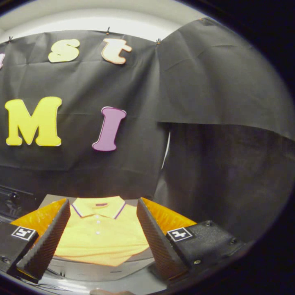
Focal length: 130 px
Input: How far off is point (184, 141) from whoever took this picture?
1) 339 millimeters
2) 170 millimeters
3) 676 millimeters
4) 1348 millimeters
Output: 3)
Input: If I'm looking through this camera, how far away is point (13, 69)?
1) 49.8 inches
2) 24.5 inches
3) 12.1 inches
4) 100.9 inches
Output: 3)
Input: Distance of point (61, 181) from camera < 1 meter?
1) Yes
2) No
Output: 1)
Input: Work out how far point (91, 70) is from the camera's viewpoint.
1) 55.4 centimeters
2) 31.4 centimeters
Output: 1)
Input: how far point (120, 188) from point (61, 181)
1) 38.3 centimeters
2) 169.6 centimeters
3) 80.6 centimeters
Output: 1)
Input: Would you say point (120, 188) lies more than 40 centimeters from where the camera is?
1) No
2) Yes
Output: 2)
